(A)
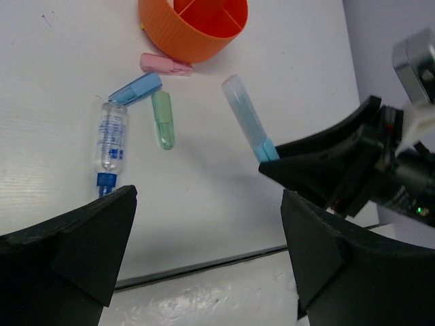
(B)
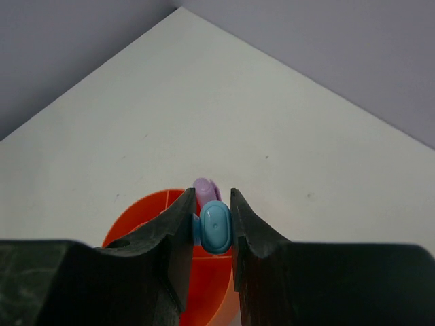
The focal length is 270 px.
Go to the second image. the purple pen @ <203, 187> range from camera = 9.0 in
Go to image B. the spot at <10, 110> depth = 25.0 in
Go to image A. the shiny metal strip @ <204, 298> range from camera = 15.1 in
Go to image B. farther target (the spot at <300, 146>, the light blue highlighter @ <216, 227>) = the spot at <300, 146>
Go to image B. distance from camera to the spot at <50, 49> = 24.0 in
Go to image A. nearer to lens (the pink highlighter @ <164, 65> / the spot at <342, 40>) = the pink highlighter @ <164, 65>
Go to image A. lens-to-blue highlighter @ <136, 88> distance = 14.6 in
